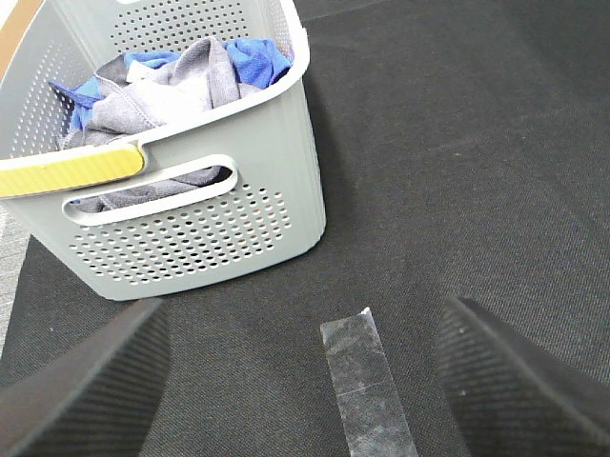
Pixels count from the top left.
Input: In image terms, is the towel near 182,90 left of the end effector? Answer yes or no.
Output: yes
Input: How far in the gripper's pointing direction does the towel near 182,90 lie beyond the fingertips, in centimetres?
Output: around 35.8 centimetres
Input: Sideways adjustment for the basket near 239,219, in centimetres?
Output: 4.7 centimetres to the left
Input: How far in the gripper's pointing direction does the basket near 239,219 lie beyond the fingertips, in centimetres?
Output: around 24.6 centimetres
